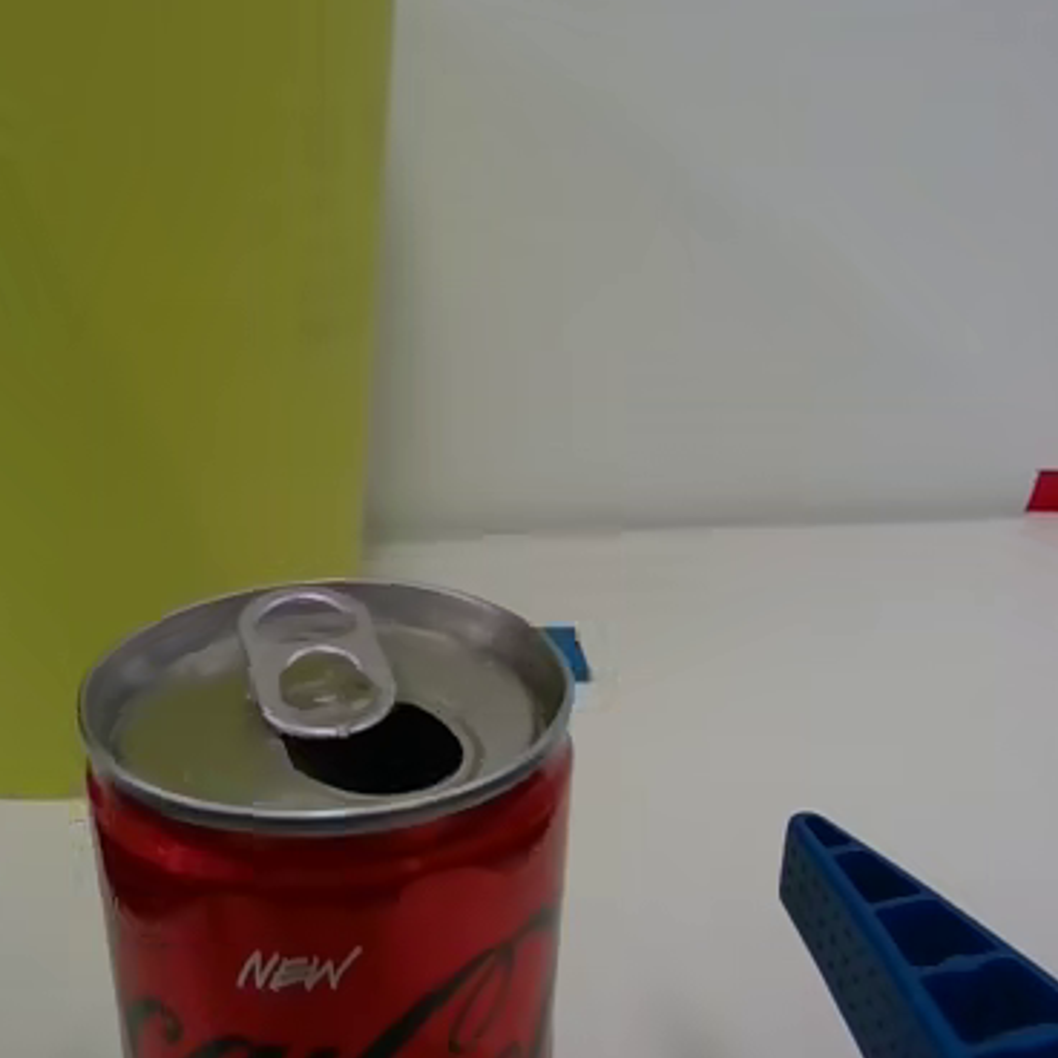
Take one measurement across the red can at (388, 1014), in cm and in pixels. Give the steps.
Actual size ≈ 4.7 cm
Edge pixels: (119, 1014), (553, 1014)
Size in pixels = 553 - 119 = 434 px
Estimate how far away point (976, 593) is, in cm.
39.1
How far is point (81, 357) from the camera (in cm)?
24.2
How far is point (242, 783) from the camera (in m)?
0.10
